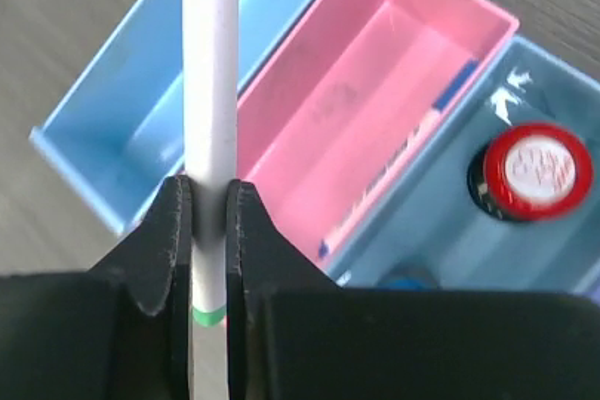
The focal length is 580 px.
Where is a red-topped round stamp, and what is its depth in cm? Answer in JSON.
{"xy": [538, 166], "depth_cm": 20.6}
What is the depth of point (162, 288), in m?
0.081
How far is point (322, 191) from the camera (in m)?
0.306
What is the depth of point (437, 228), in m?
0.285
